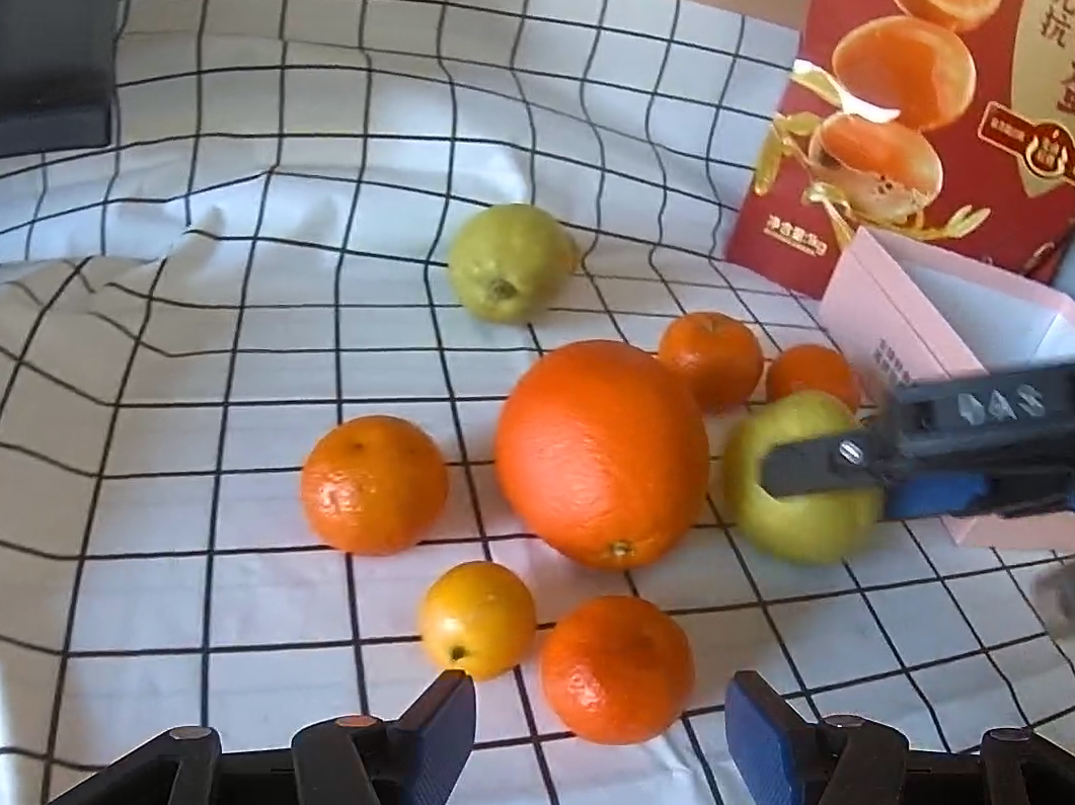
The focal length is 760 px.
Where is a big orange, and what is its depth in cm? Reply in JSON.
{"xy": [603, 436], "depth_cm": 22.6}
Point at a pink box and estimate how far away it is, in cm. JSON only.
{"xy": [907, 309], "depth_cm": 36.8}
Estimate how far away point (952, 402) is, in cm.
17.5
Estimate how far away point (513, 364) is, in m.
0.34
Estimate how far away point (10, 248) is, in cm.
29.5
